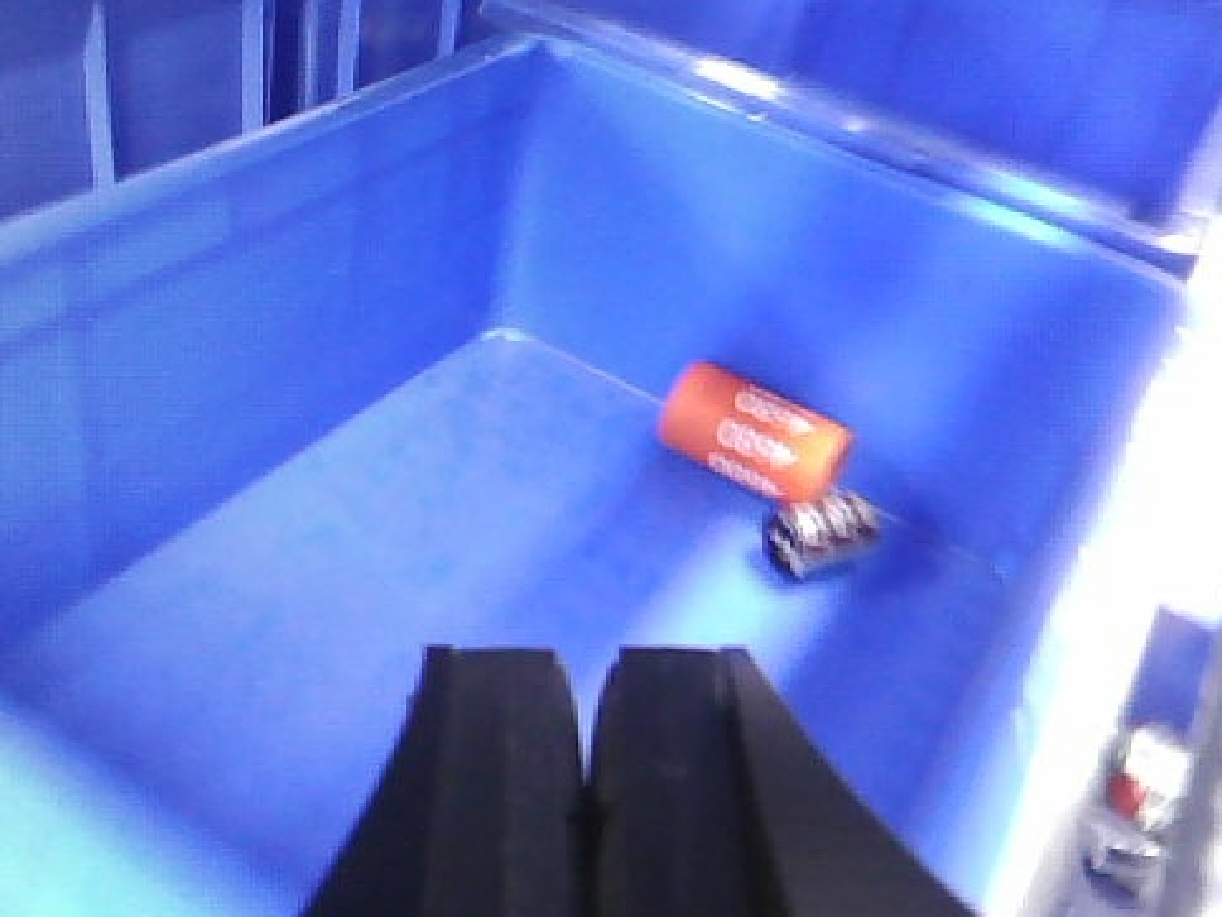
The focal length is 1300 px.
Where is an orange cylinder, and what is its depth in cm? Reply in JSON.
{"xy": [751, 430], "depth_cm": 57.6}
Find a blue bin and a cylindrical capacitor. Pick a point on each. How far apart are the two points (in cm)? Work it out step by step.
Blue bin: at (281, 468), depth ~ 54.5 cm
Cylindrical capacitor: at (824, 534), depth ~ 54.8 cm
Difference across the image ~ 23.0 cm
Depth difference = 54.8 - 54.5 = 0.3 cm
Straight-line distance = sqrt(difference across the image**2 + depth difference**2) = sqrt(23.0**2 + 0.3**2) = 23.0 cm
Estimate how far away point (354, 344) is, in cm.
55.6
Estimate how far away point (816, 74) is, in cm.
96.2
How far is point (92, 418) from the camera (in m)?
0.44
